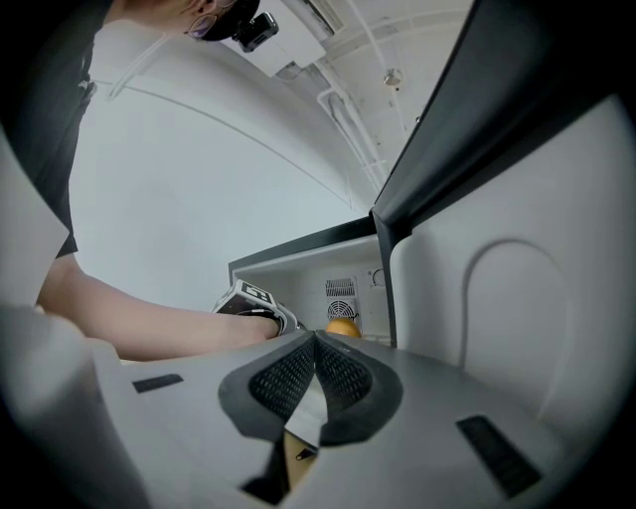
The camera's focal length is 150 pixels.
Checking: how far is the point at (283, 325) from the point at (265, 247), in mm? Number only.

655

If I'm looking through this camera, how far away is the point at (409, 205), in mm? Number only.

59

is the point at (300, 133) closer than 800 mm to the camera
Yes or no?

no

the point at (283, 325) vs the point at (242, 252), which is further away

point at (242, 252)

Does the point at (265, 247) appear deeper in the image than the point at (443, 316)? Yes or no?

yes

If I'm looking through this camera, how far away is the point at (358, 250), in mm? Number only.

172

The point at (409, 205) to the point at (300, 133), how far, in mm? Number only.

1736

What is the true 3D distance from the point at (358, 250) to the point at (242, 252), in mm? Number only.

651

